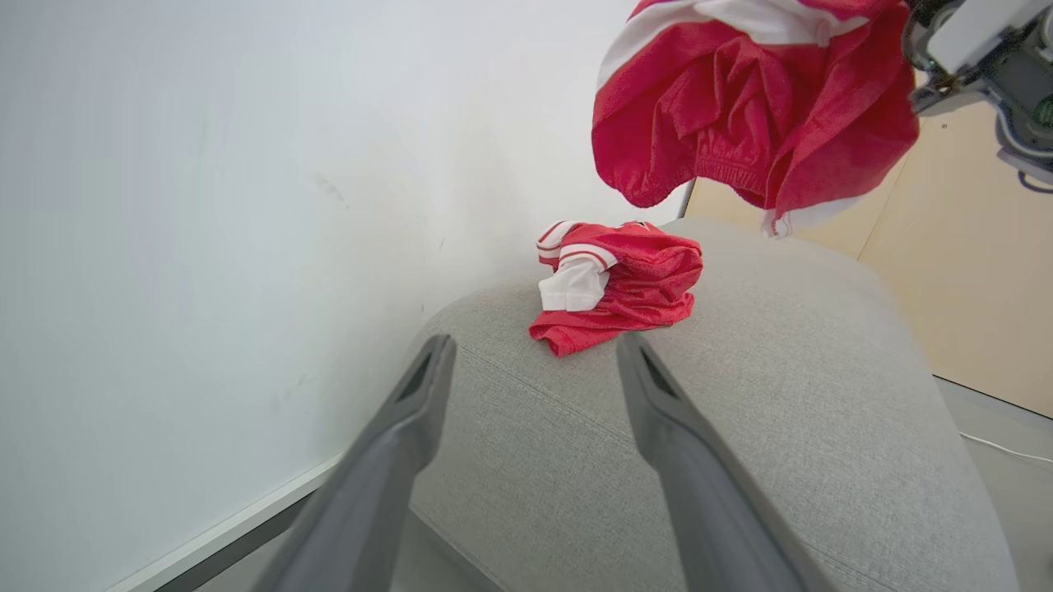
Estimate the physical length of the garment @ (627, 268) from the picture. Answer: Roughly 151 millimeters at its longest.
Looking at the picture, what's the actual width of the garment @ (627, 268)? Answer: About 107 millimeters.
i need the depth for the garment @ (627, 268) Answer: That's 415 millimeters.
